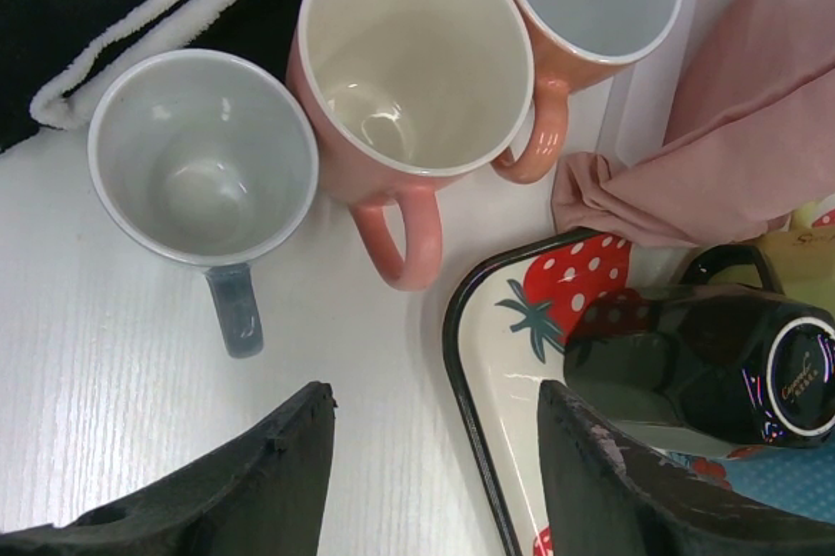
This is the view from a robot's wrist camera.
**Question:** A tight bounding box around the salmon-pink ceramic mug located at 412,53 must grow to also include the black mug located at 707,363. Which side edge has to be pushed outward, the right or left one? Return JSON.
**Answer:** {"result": "right"}

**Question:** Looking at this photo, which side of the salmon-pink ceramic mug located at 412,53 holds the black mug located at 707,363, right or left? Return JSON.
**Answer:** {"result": "right"}

